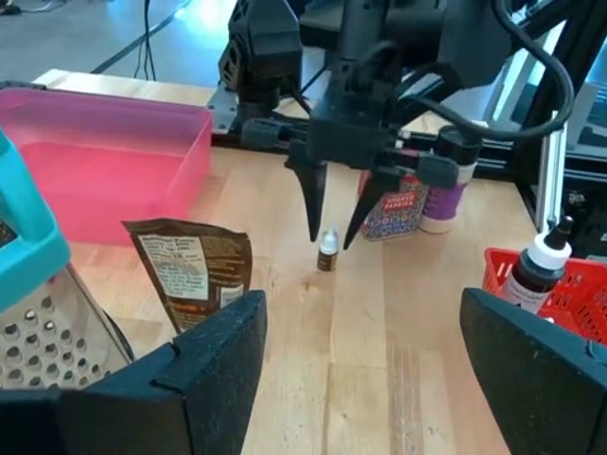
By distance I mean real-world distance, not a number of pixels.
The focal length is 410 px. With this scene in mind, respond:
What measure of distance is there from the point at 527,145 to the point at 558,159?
0.051m

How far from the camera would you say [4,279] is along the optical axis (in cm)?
13.6

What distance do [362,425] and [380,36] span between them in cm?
27.5

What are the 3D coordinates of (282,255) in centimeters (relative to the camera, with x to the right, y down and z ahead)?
(-2.0, 2.8, 41.1)

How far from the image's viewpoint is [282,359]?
0.324 metres

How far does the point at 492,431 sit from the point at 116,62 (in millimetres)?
3209

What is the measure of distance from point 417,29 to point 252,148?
12.97 inches

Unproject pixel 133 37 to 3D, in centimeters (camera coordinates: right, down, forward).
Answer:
(-132.0, -148.1, 324.8)

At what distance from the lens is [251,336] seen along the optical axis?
9.0 centimetres

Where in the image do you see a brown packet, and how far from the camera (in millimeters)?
(190,271), 297 millimeters

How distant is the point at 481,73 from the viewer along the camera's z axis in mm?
264

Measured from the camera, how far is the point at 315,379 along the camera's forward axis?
0.312 metres

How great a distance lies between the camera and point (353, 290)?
382 millimetres

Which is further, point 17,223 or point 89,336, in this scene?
point 89,336

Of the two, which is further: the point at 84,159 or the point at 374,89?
the point at 84,159

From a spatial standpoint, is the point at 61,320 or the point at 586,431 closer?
the point at 586,431

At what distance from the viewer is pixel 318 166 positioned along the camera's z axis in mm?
344

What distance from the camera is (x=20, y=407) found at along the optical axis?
37 mm
